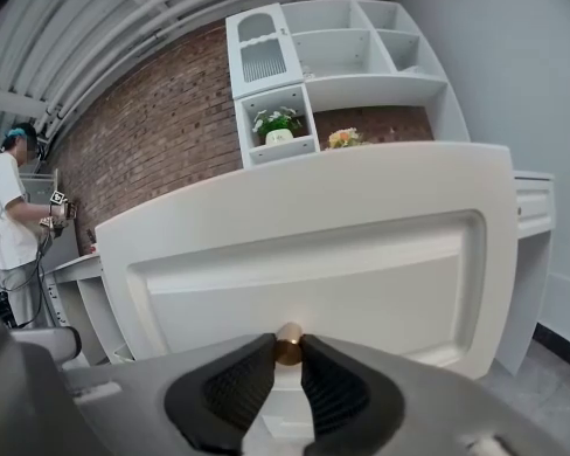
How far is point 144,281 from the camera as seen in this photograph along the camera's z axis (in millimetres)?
119

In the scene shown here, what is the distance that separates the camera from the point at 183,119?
102.5 centimetres

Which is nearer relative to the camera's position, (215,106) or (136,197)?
(215,106)

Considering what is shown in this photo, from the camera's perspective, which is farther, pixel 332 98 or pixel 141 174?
pixel 141 174

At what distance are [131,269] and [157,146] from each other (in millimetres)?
1375

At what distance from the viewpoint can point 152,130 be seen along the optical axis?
105.9 centimetres

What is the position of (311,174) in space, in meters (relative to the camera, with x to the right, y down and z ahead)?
(0.014, -0.029, 0.094)

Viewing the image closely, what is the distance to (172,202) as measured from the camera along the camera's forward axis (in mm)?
107

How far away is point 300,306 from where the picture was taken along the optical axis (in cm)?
10.2

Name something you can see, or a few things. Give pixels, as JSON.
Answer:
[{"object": "brass knob", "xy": [290, 340]}]

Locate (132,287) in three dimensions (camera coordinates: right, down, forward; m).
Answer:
(-0.131, 0.047, 0.118)

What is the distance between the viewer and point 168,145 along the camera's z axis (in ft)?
3.431

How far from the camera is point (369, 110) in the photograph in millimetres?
871

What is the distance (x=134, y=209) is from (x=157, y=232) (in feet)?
0.095

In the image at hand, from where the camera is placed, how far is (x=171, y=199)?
10.6 centimetres

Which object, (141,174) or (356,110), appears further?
(141,174)

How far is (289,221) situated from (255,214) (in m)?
0.020

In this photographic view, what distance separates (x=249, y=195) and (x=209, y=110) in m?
1.262
